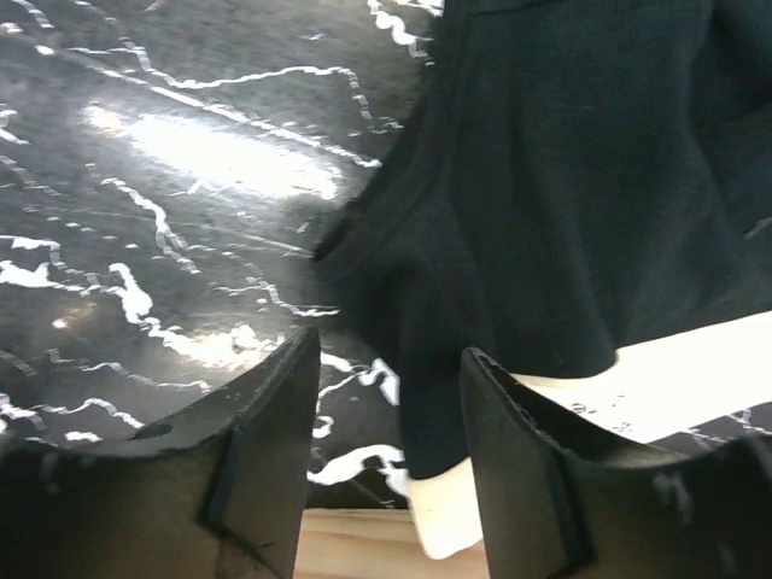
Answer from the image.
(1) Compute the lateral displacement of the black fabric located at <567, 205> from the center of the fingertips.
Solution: About 6.0 centimeters right, I think.
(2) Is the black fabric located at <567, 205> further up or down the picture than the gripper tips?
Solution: The black fabric located at <567, 205> is further up in the picture.
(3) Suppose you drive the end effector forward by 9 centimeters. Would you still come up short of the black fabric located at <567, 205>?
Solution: No
